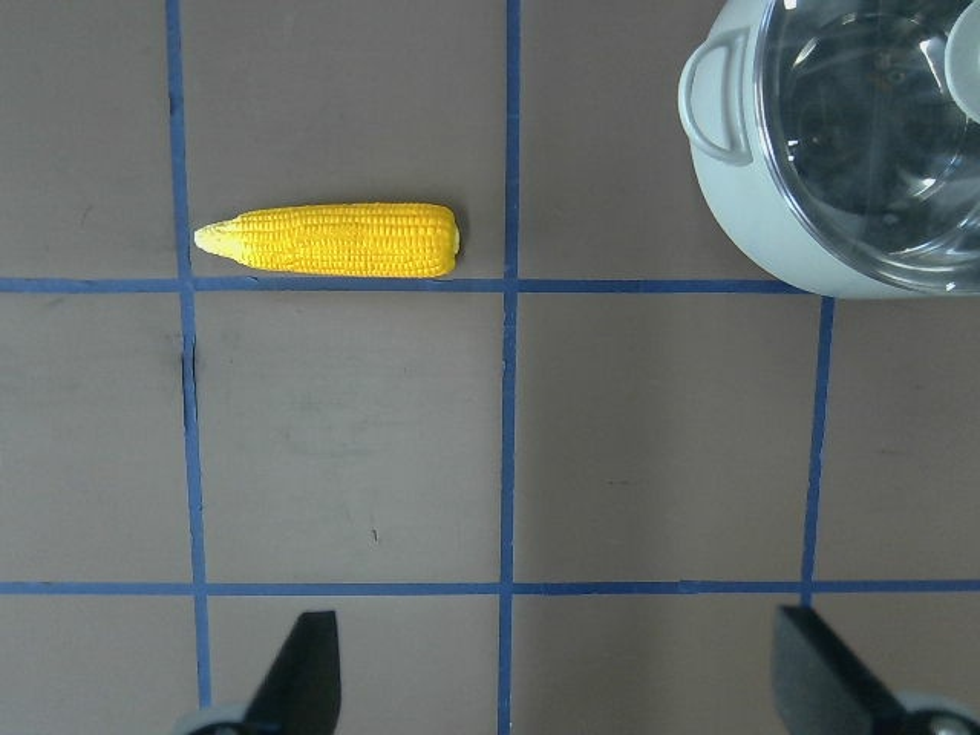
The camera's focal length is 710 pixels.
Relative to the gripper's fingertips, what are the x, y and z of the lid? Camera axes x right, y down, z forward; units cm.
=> (24.1, -20.9, 31.4)
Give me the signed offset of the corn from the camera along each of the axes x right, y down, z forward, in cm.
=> (-7.6, -8.5, 47.8)
